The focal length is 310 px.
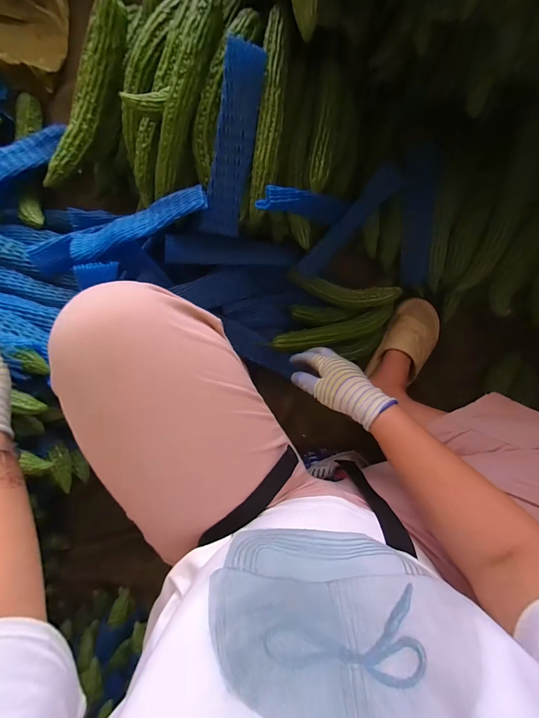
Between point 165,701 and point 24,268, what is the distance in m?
0.628

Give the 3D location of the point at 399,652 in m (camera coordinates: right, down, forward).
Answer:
(0.076, 0.173, 0.184)

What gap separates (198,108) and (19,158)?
355mm

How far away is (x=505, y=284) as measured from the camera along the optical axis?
0.537 m

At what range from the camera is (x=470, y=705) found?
15.8 centimetres

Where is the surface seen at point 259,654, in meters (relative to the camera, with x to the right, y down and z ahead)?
(-0.006, 0.170, 0.180)

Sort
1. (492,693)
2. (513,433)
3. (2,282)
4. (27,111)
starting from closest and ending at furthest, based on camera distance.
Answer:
(492,693) → (513,433) → (2,282) → (27,111)

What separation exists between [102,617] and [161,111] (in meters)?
0.922

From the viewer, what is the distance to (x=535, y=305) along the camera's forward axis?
1.770 feet

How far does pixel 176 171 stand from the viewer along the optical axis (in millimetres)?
479

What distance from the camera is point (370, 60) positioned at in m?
0.508

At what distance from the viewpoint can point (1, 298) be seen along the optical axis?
1.724 feet

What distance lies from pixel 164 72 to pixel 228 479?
1.883ft

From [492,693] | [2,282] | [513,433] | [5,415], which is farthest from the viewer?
[2,282]

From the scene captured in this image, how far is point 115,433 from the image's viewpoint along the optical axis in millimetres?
304

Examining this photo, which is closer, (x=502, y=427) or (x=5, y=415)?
(x=5, y=415)

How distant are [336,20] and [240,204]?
0.265 m

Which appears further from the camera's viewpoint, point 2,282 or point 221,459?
point 2,282

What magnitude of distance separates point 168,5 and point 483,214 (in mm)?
591

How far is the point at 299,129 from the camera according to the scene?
486mm

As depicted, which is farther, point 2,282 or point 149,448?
point 2,282

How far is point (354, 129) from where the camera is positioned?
537mm

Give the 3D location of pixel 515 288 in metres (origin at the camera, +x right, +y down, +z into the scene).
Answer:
(0.419, -0.121, 0.532)
